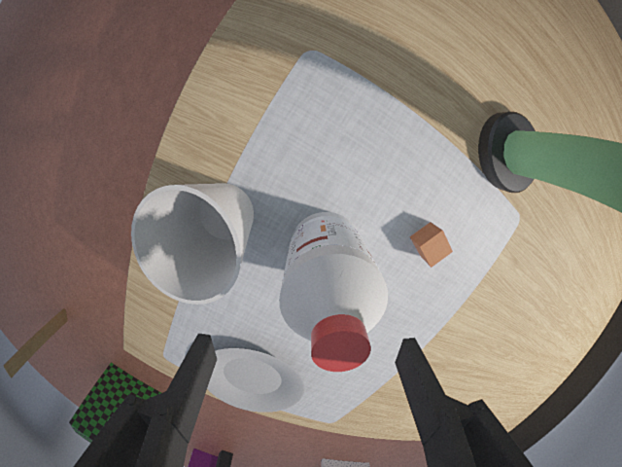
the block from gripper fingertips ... 162 mm
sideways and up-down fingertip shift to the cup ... left 105 mm / up 16 mm
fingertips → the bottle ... 36 mm
